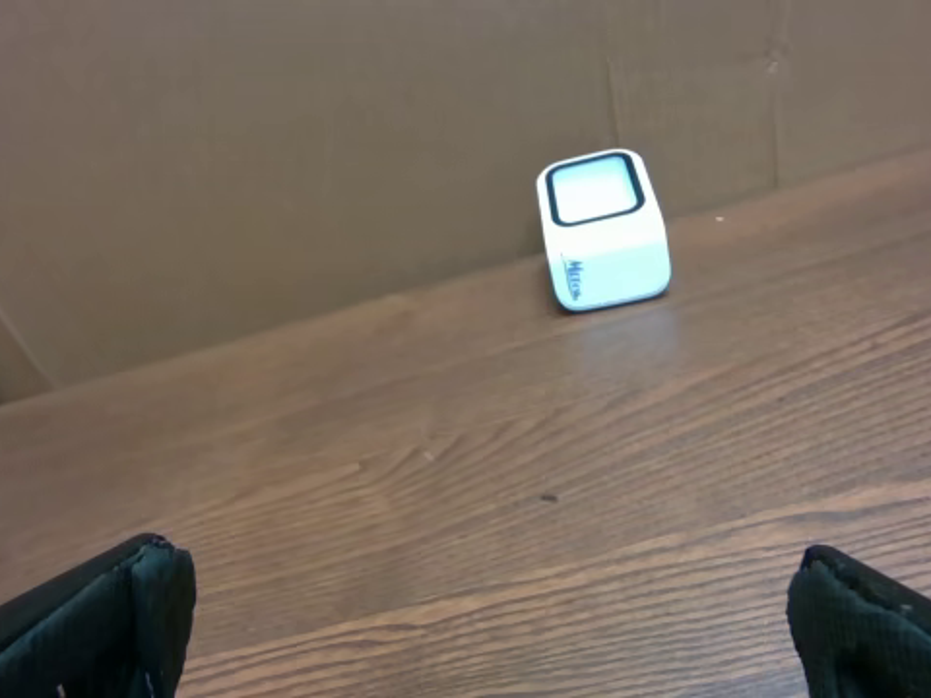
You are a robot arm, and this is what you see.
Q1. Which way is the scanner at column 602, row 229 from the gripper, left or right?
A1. right

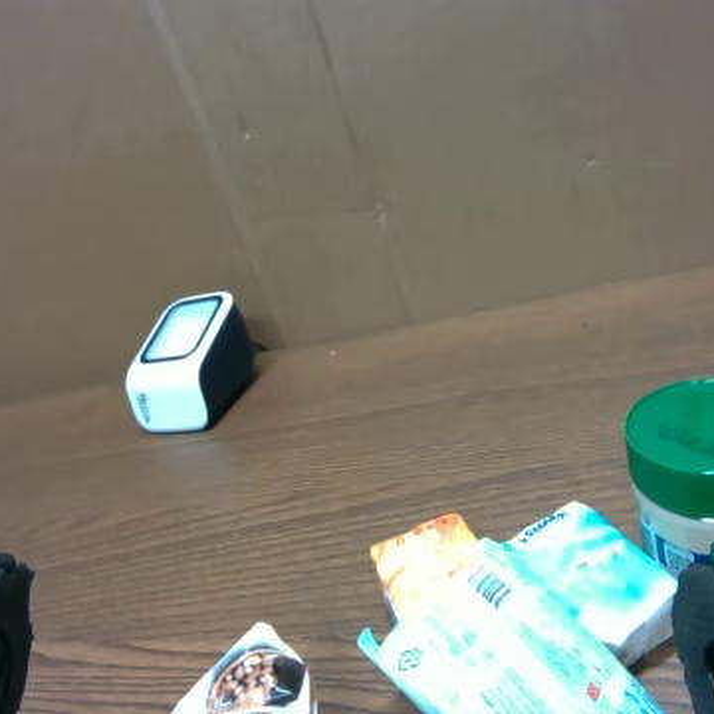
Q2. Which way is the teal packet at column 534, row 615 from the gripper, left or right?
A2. right

